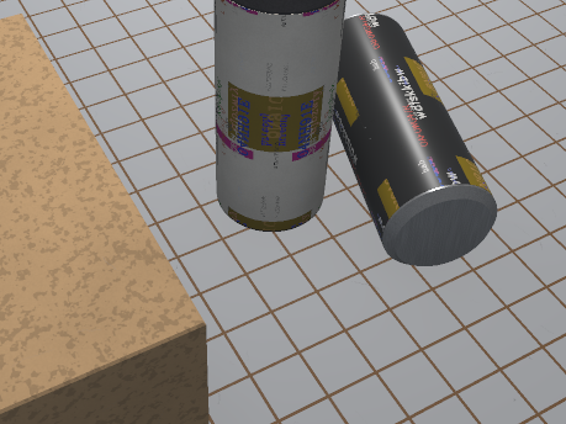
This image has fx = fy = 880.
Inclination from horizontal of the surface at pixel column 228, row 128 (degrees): 90
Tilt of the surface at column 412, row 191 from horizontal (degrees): 34
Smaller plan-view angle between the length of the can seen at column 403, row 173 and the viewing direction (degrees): 16
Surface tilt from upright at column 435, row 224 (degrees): 0
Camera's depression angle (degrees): 48
